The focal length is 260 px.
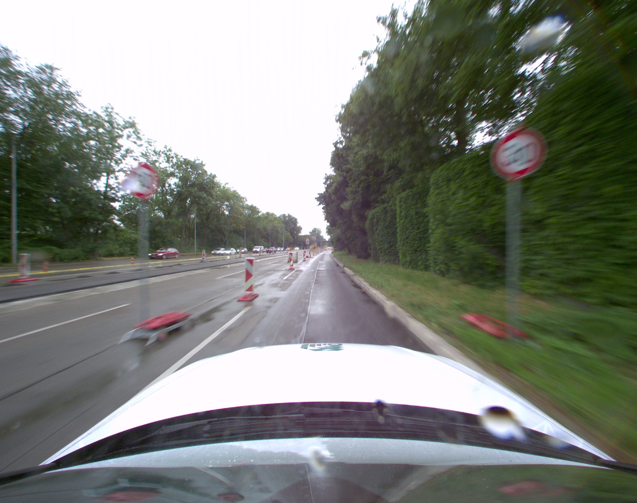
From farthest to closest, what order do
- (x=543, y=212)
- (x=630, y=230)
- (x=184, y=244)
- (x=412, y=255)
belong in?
(x=184, y=244)
(x=412, y=255)
(x=543, y=212)
(x=630, y=230)

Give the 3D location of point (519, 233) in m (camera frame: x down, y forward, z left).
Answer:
(-0.43, 6.15, -4.84)

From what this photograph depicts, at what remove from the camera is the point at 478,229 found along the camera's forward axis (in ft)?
27.5

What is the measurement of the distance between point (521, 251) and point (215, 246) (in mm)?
58716

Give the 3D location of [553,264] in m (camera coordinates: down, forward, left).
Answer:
(0.28, 5.42, -4.99)

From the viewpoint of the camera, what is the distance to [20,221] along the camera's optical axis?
21.4 meters

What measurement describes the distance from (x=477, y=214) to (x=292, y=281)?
7.71 meters

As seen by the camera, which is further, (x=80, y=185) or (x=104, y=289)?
(x=80, y=185)

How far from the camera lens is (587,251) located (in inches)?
182

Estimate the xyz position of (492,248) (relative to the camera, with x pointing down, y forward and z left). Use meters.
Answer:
(-0.09, 8.28, -5.65)

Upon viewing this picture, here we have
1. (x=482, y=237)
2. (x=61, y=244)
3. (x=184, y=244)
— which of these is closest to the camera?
(x=482, y=237)

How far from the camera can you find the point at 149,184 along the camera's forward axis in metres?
4.24

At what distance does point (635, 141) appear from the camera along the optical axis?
4.06m

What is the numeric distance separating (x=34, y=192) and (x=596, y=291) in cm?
3371

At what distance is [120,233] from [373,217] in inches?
1350

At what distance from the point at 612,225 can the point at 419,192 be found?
9342 millimetres

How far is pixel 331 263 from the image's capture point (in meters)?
23.9

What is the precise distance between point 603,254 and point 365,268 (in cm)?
993

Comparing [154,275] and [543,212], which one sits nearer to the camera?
[543,212]

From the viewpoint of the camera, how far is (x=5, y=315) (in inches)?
232

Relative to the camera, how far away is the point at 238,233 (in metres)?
75.3

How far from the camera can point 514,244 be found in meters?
6.39

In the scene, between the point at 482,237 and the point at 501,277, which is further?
the point at 482,237
